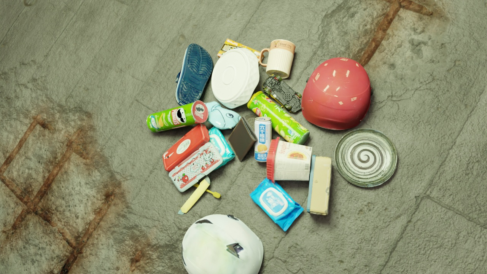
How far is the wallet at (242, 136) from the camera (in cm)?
111.7
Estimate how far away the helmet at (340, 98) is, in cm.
105.1
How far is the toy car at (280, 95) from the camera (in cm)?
114.5
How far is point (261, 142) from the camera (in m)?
1.065
